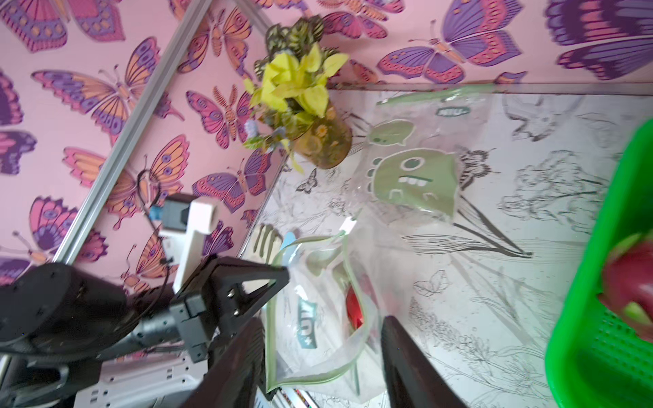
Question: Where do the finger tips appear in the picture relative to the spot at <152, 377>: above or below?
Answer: above

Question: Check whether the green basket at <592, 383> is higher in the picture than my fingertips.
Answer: no

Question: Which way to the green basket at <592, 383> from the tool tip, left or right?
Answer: right

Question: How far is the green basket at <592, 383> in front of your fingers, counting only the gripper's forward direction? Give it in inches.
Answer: 4.2 inches

